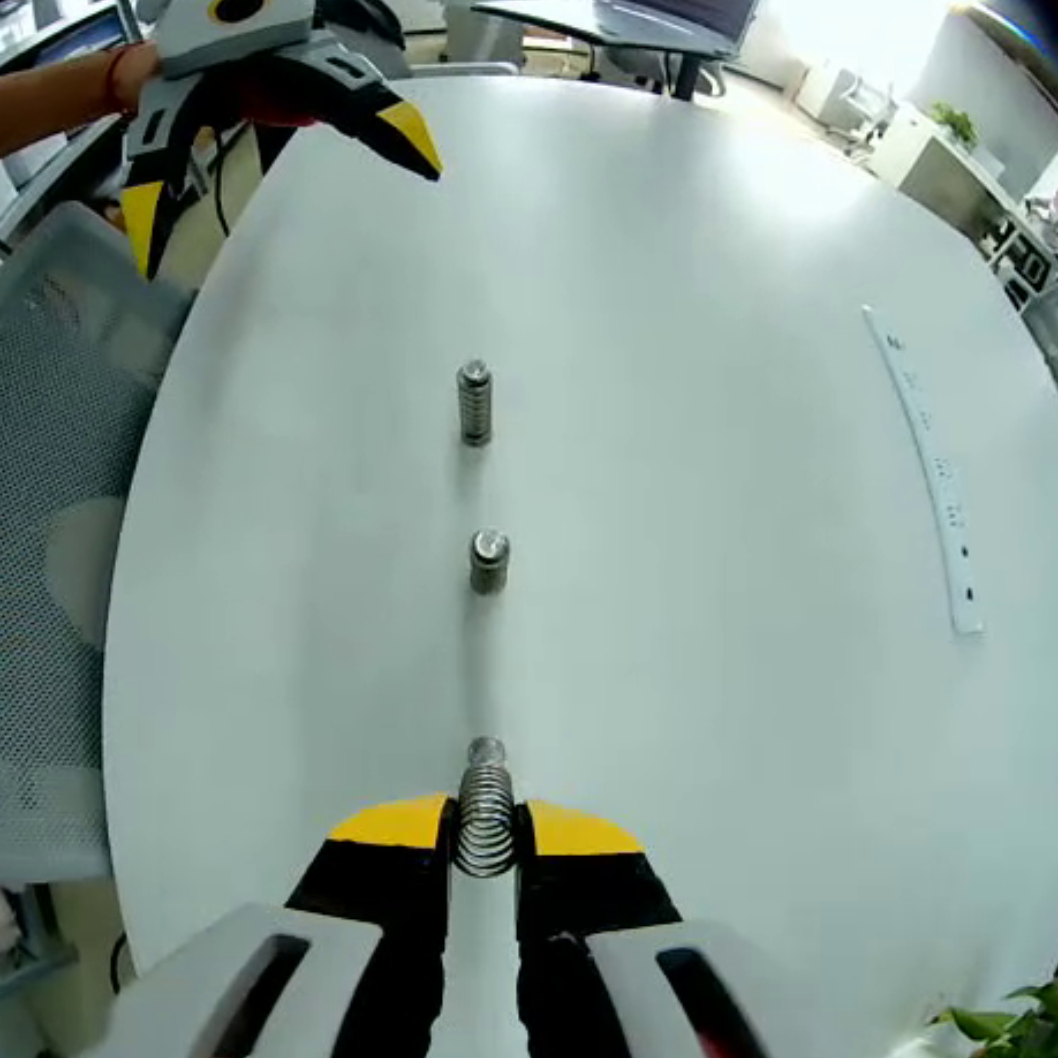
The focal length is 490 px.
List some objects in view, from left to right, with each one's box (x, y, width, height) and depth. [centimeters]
1. metal screw: [456, 360, 37, 87], 20.0 cm
2. metal screw: [470, 528, 42, 67], 17.9 cm

